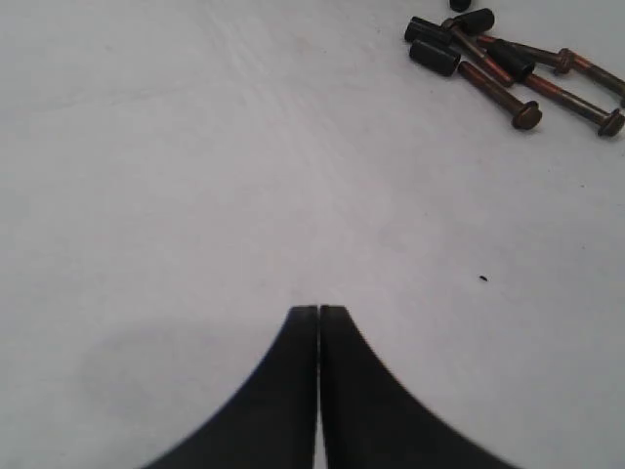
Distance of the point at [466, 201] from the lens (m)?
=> 0.272 meters
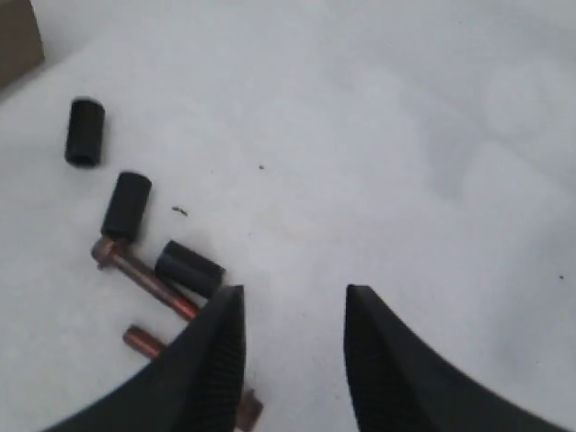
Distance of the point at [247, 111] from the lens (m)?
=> 0.285 meters
